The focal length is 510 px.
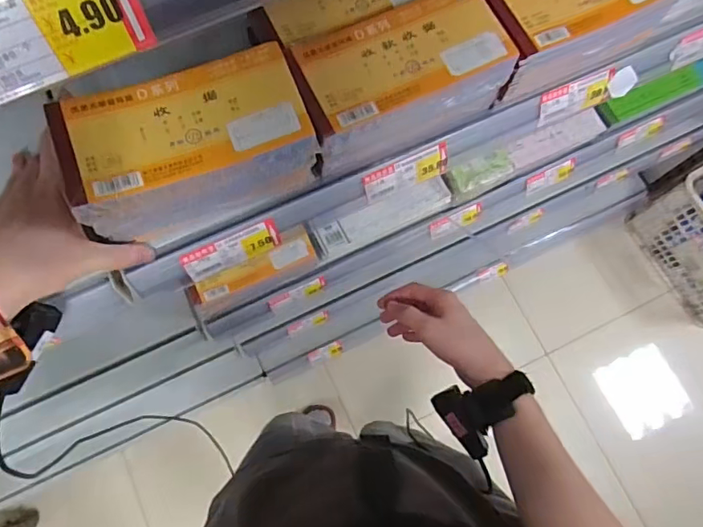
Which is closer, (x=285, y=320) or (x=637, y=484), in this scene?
(x=285, y=320)

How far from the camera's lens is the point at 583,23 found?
43.0 centimetres

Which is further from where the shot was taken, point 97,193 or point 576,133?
point 576,133

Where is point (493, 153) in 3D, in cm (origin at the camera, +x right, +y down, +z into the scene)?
(20.0, -15.5, 72.5)

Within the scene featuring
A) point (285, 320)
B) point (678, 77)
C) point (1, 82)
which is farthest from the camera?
point (285, 320)

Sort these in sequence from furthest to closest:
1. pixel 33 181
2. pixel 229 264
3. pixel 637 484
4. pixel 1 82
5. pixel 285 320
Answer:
pixel 637 484, pixel 285 320, pixel 229 264, pixel 33 181, pixel 1 82

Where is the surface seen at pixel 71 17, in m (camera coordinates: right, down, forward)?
(-0.098, -0.085, 0.175)

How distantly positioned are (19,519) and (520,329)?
1.39 meters

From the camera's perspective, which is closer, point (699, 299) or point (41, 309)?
point (41, 309)

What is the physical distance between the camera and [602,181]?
109.7 centimetres

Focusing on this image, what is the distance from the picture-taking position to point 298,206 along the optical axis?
467 millimetres

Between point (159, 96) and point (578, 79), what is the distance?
15.22 inches

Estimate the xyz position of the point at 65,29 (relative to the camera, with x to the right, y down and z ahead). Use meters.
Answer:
(-0.100, -0.082, 0.176)

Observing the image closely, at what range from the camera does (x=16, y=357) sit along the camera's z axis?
0.20 meters

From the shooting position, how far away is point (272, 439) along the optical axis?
2.577 feet

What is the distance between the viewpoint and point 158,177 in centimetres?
34.9

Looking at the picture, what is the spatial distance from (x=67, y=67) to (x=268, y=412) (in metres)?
1.19

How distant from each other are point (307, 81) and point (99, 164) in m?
0.16

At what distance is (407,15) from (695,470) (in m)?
1.90

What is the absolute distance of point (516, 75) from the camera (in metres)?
0.44

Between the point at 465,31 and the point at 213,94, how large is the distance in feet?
0.68

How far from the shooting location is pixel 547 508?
1.447 ft

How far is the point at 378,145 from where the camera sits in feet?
1.43
